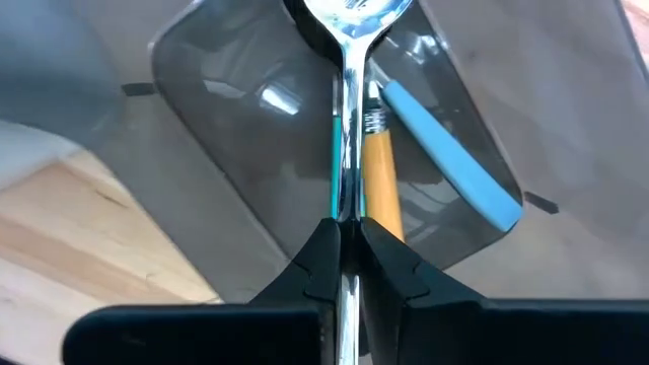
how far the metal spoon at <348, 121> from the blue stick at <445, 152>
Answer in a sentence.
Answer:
That's roughly 7.0 centimeters.
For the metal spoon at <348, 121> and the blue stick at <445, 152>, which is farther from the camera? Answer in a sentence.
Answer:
The blue stick lies farther out.
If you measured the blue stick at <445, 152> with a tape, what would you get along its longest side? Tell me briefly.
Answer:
Around 9.0 centimeters long.
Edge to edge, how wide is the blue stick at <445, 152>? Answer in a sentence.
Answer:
I'd say 1.5 centimeters.
